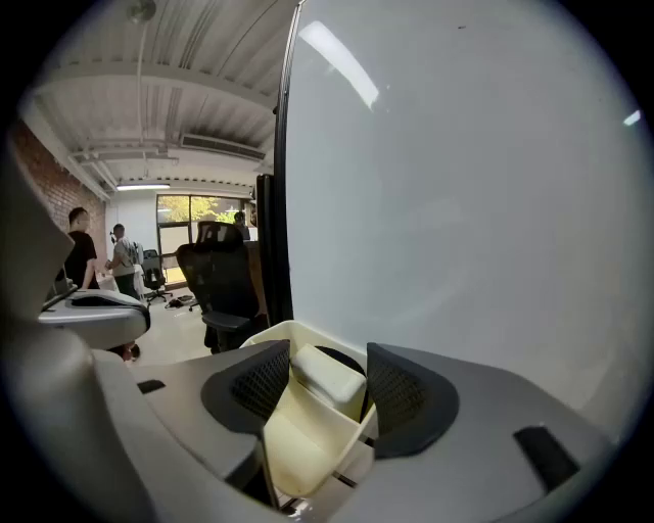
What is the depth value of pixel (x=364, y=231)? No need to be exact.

Somewhere near 105 millimetres.

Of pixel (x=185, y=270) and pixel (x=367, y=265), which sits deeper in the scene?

Pixel (x=185, y=270) is further away.

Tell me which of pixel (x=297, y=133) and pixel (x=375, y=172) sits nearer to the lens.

pixel (x=375, y=172)

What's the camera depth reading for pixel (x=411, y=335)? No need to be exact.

It's 90 millimetres away.

